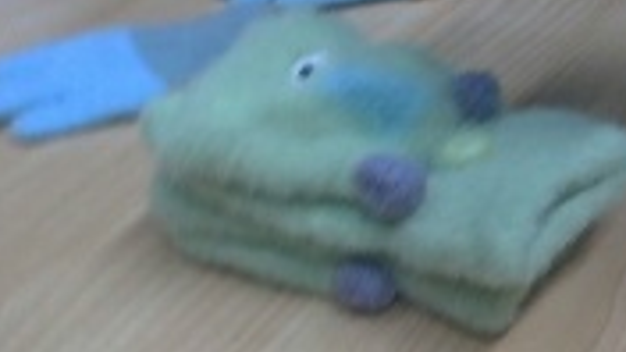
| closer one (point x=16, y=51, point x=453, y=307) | point x=453, y=307 |
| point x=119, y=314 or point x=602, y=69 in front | point x=119, y=314 |
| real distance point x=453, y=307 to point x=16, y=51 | 11.1 inches |
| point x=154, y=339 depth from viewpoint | 7.5 inches |
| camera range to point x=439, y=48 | 12.5 inches |
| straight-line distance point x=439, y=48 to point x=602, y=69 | 2.5 inches |
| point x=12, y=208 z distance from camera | 10.0 inches |
